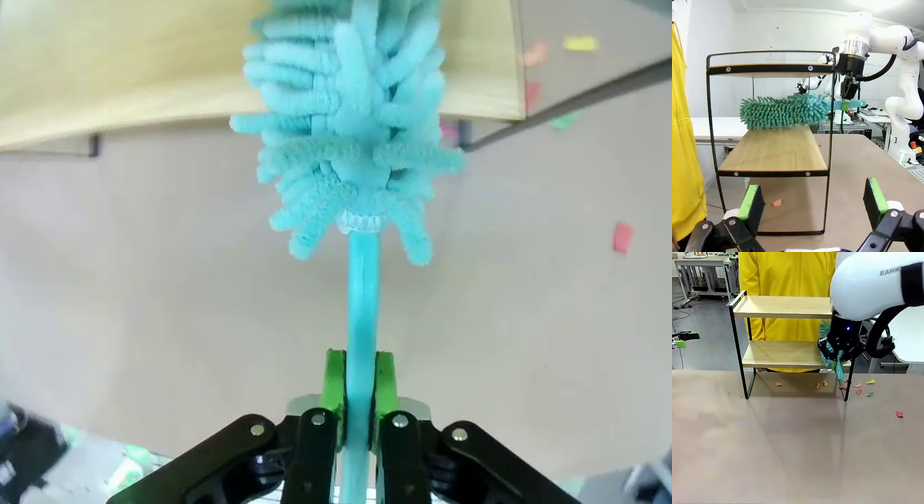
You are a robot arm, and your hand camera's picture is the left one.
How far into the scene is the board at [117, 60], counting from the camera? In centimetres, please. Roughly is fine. roughly 21 cm
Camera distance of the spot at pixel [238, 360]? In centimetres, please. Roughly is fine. roughly 42 cm
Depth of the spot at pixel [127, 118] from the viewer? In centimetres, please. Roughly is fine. roughly 22 cm
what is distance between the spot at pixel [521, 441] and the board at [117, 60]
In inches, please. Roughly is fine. roughly 20 in
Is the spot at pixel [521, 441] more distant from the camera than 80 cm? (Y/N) N
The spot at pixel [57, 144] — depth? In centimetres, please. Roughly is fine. roughly 42 cm
